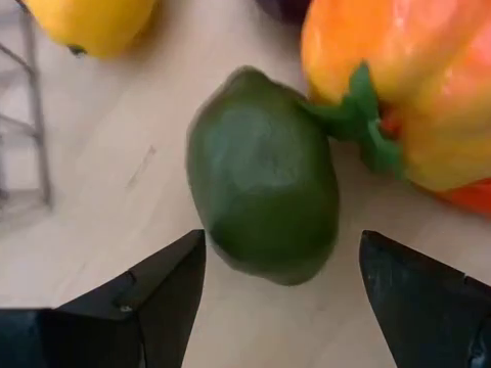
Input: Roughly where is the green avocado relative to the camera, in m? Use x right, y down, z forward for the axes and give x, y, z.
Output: [0.006, 0.001, 0.095]
